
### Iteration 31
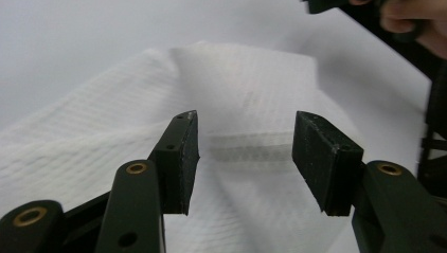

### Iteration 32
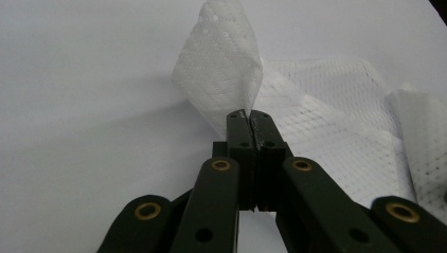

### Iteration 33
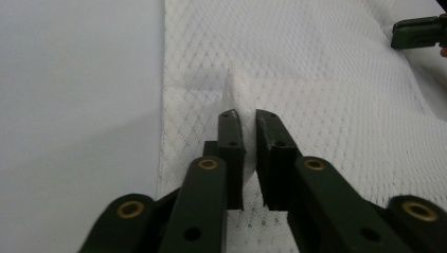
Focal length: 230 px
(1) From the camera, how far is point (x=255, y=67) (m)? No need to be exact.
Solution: Its depth is about 0.17 meters.
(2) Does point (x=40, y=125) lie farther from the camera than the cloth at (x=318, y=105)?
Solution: No
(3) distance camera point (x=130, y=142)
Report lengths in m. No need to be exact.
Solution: Approximately 0.11 meters.
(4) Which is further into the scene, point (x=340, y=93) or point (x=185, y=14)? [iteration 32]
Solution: Point (x=340, y=93) is deeper.
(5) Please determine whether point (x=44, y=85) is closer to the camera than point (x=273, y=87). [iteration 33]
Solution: Yes
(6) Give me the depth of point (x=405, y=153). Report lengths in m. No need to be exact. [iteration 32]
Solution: 0.22 meters or so.
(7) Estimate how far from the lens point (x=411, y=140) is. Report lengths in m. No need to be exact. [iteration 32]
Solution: About 0.22 meters from the camera.
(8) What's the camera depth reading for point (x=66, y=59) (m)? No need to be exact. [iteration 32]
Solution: It's about 0.11 meters away.
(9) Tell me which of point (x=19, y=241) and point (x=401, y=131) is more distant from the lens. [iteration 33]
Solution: Point (x=401, y=131) is further away.
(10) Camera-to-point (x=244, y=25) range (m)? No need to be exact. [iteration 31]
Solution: The depth is 0.30 meters.
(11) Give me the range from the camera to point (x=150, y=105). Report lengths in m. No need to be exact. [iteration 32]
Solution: Around 0.12 meters.
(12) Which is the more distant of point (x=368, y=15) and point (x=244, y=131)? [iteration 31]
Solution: Point (x=368, y=15), by depth.
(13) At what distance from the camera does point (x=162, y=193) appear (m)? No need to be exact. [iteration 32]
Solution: Point (x=162, y=193) sits about 0.11 meters away.
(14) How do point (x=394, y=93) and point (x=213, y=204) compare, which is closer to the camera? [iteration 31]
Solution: Point (x=213, y=204) is nearer the lens.
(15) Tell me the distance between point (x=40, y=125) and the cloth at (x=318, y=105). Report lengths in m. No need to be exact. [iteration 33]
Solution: They're about 0.17 meters apart.
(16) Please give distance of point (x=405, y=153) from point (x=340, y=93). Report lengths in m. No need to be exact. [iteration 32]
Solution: Close to 0.09 meters.
